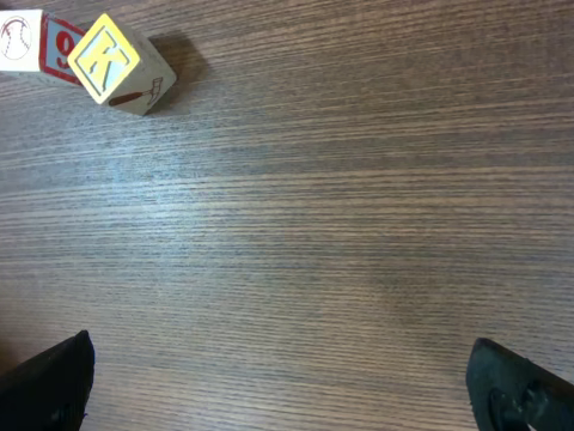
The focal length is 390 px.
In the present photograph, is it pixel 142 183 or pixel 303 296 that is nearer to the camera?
pixel 303 296

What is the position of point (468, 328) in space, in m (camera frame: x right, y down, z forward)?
(0.077, 0.048, 0.166)

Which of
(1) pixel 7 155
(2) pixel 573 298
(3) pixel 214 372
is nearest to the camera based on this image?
(2) pixel 573 298

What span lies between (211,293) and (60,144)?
0.123 metres

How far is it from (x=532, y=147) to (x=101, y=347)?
237mm

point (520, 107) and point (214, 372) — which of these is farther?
point (214, 372)

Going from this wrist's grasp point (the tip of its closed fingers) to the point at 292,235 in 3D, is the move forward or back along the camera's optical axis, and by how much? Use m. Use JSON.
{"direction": "forward", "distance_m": 0.089}

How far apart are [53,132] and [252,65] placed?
12.5 cm

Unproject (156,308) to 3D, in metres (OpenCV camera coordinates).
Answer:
(-0.070, 0.050, 0.207)

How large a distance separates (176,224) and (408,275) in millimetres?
117

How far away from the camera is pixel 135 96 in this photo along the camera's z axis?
185mm

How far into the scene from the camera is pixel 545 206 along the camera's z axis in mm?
155

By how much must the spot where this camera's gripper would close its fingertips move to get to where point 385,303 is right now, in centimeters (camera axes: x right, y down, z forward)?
(4.6, 0.5, 7.9)

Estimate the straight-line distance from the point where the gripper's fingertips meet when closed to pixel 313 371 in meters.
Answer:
0.100

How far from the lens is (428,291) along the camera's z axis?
16.9 cm

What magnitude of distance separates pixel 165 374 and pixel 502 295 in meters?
0.170

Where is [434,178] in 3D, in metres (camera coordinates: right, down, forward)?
(0.063, -0.016, 0.166)

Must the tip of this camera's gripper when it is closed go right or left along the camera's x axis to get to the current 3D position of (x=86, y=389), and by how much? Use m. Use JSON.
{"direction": "left", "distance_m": 0.046}

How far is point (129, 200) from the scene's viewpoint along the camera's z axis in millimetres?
208

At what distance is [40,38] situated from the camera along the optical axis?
182 mm

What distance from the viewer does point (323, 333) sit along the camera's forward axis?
18.3 cm

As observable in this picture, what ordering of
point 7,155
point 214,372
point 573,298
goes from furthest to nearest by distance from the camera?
point 7,155 → point 214,372 → point 573,298

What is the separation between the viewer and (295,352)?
0.187m

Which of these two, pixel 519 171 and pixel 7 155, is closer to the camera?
pixel 519 171

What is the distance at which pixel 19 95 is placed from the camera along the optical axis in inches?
8.82

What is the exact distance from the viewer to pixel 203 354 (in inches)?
7.89

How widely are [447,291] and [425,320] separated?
0.016m
